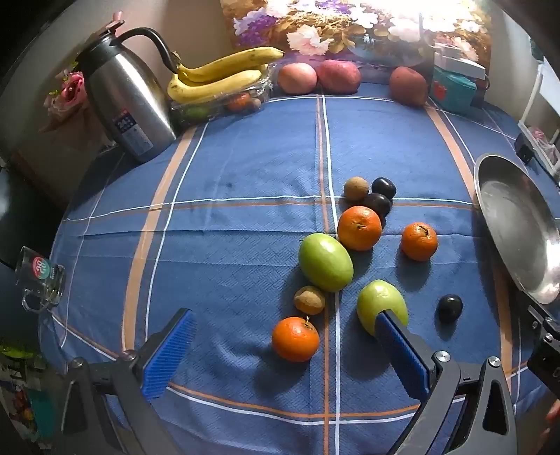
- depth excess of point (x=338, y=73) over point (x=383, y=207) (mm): 82
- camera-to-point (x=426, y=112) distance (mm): 263
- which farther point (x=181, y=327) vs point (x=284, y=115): point (x=284, y=115)
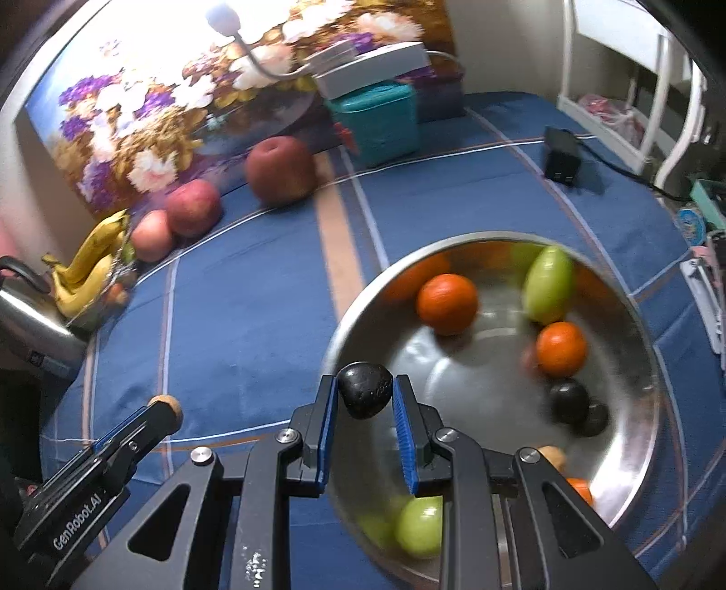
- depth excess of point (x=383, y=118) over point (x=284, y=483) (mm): 167
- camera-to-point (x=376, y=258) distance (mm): 223
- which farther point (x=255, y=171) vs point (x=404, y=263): point (x=255, y=171)
